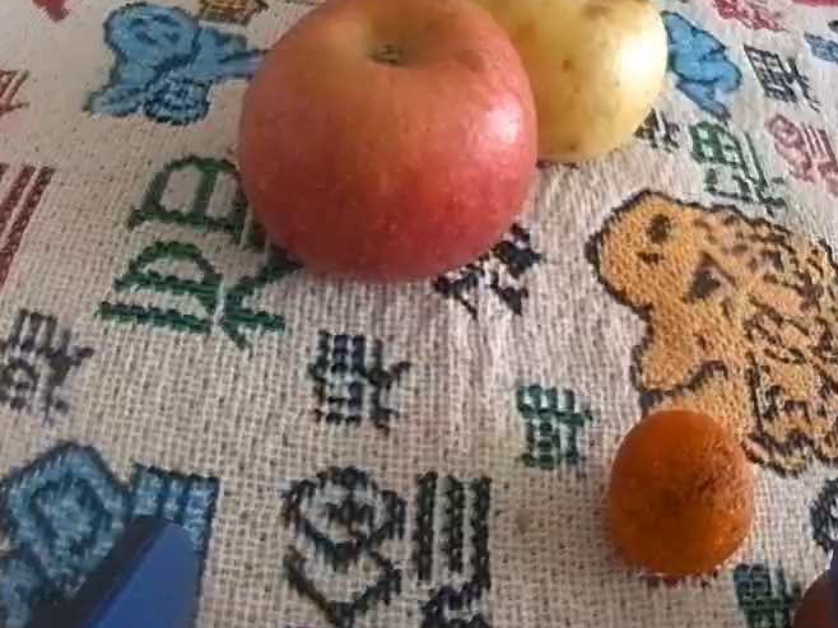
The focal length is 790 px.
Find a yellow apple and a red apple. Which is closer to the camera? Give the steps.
Yellow apple: pixel (586, 31), depth ≈ 18.8 cm
Red apple: pixel (389, 116), depth ≈ 14.1 cm
Compare the depths: 14.1 < 18.8
Closer: red apple
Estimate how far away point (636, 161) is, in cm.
23.6
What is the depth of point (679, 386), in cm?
18.6
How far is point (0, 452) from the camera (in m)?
0.13
